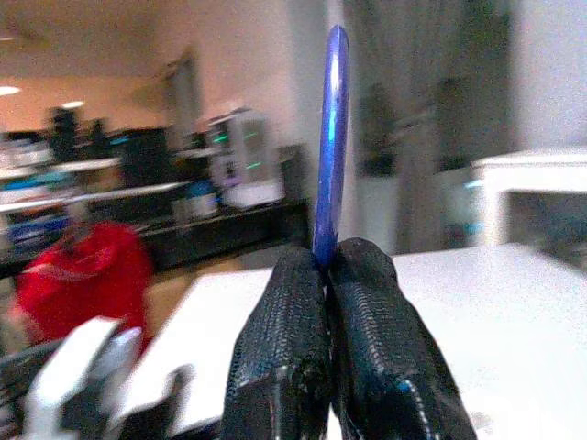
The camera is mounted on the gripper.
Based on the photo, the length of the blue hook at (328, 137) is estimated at 0.056 meters.
